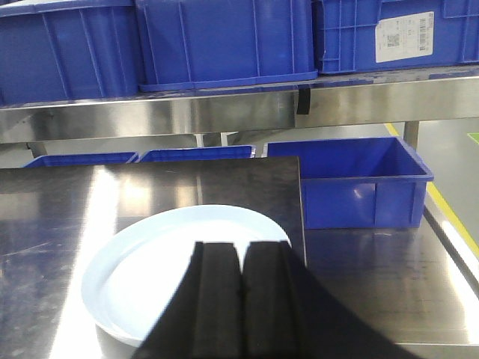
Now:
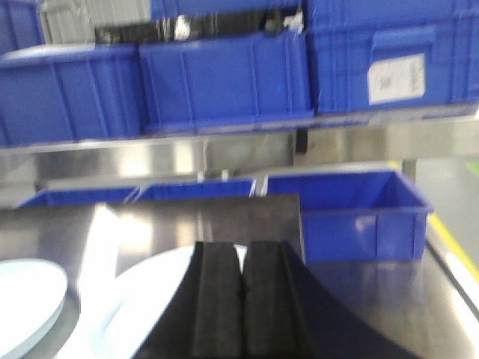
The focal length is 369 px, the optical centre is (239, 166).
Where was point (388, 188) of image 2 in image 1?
[388, 155]
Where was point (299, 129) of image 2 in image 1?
[302, 88]
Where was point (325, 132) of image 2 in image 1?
[328, 91]
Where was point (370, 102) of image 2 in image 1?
[376, 62]
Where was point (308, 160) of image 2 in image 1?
[310, 121]
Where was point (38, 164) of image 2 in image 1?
[33, 125]
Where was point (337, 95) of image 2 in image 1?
[342, 55]
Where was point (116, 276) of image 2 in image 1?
[114, 234]
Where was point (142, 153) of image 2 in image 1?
[139, 114]
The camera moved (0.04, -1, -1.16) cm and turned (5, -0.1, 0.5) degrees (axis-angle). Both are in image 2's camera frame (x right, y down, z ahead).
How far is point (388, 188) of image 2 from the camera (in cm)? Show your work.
Same point in image 1: (388, 155)
Lens distortion: small
With the camera's turn undone = (388, 155) rotated by (-5, 0.1, -0.5) degrees = (389, 186)
Disparity in y = 186 − 188 = -2 px, too small to triangulate
Depth ≈ 130.7 cm
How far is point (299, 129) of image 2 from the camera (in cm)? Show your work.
Same point in image 1: (302, 88)
Lens distortion: small
With the camera's turn undone = (302, 88) rotated by (-5, 0.1, -0.5) degrees = (301, 121)
Disparity in y = 121 − 129 = -8 px, too small to triangulate
Depth ≈ 53.7 cm
